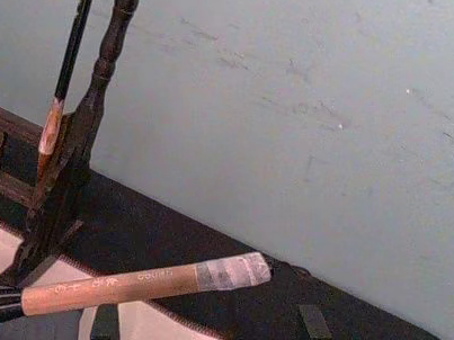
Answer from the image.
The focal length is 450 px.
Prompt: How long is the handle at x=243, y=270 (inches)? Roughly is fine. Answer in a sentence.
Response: From one end to the other, the handle at x=243, y=270 is roughly 4 in.

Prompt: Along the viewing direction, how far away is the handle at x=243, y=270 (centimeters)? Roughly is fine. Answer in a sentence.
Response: Measured from the camera, the handle at x=243, y=270 is 20 cm away.

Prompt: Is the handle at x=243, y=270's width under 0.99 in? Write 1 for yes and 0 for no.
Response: 1

